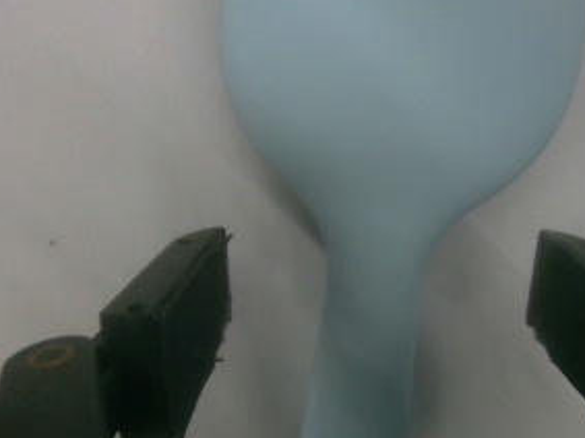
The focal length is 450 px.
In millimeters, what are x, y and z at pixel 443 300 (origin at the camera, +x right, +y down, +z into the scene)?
(43, 23, 124)

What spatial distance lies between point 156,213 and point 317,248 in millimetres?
45

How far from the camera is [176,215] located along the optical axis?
0.127 meters

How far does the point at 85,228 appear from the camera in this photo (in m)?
0.129

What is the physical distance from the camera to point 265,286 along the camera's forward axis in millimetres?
127

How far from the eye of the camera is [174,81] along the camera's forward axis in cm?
12.5

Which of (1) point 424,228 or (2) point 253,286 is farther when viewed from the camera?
(2) point 253,286

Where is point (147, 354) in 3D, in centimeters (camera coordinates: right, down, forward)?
(-2.1, 2.0, 6.7)

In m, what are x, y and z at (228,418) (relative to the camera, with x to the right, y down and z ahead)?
(-0.018, 0.057, 0.130)

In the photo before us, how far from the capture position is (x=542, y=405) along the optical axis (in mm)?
124

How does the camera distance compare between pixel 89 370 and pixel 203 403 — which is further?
pixel 203 403

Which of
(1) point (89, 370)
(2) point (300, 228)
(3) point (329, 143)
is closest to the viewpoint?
(1) point (89, 370)

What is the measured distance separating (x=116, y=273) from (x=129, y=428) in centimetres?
6.7

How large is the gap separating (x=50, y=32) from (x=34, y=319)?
0.078 m

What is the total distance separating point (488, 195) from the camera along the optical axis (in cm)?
9.1

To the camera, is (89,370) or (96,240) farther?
(96,240)

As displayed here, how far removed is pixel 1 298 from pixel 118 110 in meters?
0.062

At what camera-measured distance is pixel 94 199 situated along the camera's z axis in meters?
0.129

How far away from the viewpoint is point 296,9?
72 millimetres

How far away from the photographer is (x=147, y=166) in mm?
127

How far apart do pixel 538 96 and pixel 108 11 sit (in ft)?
0.358

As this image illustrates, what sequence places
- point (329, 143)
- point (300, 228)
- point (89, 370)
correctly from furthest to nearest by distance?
1. point (300, 228)
2. point (329, 143)
3. point (89, 370)

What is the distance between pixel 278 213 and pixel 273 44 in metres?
0.055
